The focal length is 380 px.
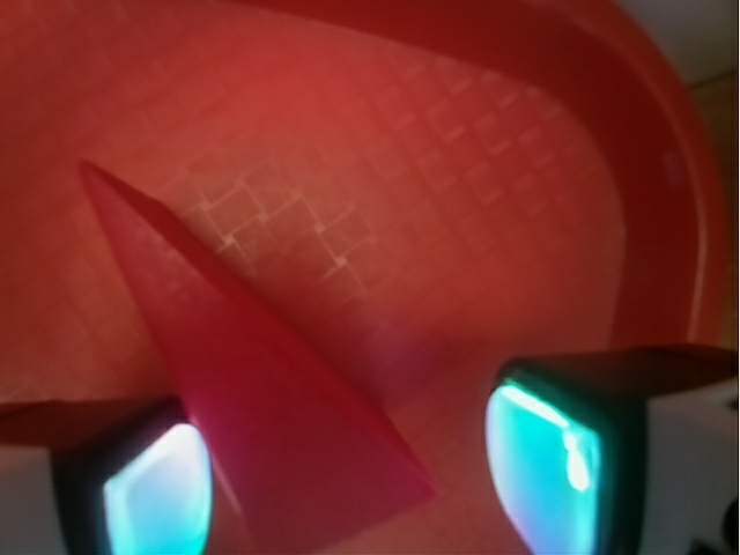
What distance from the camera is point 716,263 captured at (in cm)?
8.2

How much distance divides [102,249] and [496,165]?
90 millimetres

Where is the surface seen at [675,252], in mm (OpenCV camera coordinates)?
(77, -7, 85)

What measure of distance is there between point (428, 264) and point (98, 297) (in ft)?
0.235

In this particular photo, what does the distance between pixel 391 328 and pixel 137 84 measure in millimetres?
77

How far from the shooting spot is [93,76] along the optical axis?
3.00 inches

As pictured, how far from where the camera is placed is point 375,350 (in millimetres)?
86

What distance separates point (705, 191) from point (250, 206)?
4.17 inches

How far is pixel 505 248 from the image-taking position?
0.090m

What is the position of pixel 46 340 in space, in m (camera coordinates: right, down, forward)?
(-0.064, 0.012, 0.076)

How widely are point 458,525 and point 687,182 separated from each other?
99mm

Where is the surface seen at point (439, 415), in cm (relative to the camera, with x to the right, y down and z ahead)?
(2.1, 3.1, 8.8)

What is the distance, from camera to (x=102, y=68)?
7.6cm

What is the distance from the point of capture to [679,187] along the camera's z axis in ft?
0.276

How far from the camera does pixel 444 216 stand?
0.289 ft

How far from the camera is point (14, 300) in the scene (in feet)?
0.244

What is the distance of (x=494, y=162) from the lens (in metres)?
0.089
